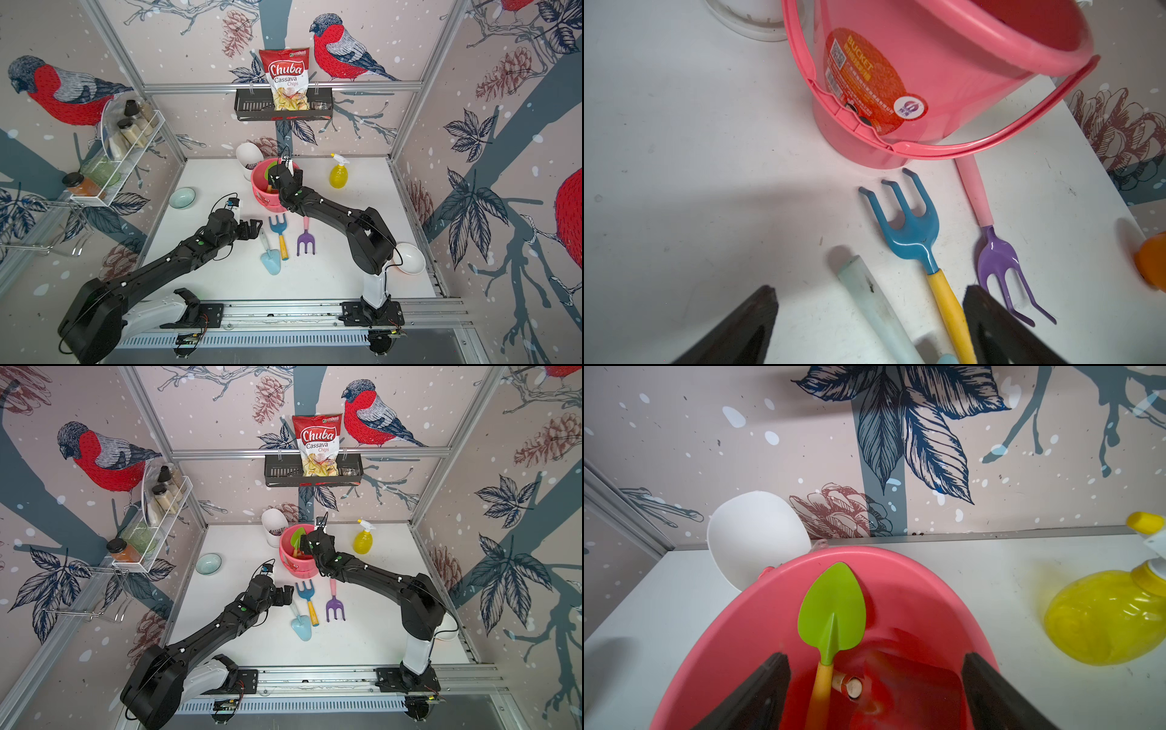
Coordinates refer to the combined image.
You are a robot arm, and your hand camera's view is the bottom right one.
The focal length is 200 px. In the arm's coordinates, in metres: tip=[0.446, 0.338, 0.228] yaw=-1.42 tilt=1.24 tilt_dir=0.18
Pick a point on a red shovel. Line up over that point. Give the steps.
Red shovel: at (911, 681)
Where the gripper would land: (888, 703)
Offset right in the image ≈ 0.020 m
Offset up in the image ≈ 0.012 m
Image right, in the arm's axes = (cos(yaw), sin(yaw)) = (cos(-1.42), sin(-1.42)) = (0.150, -0.989)
Image up, in the arm's axes = (-sin(yaw), cos(yaw)) = (0.989, 0.150)
Move = offset right × image right + offset up × image up = 0.020 × (0.150, -0.989) + 0.012 × (0.989, 0.150) = (0.015, -0.018) m
Target = tip + move = (0.446, 0.338) + (0.015, -0.018) = (0.461, 0.320) m
Length of the move = √(0.015² + (-0.018)²) = 0.023 m
Lined up already (within 0.02 m)? 0.023 ≥ 0.02, so no
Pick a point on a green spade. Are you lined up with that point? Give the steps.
Green spade: at (833, 609)
Where the gripper would land: (888, 703)
Offset right in the image ≈ -0.056 m
Offset up in the image ≈ 0.077 m
Image right, in the arm's axes = (cos(yaw), sin(yaw)) = (cos(-1.42), sin(-1.42)) = (0.150, -0.989)
Image up, in the arm's axes = (-sin(yaw), cos(yaw)) = (0.989, 0.150)
Move = offset right × image right + offset up × image up = -0.056 × (0.150, -0.989) + 0.077 × (0.989, 0.150) = (0.068, 0.067) m
Target = tip + move = (0.446, 0.338) + (0.068, 0.067) = (0.514, 0.405) m
Length of the move = √(0.068² + 0.067²) = 0.095 m
Lined up (within 0.02 m)? 0.095 ≥ 0.02, so no
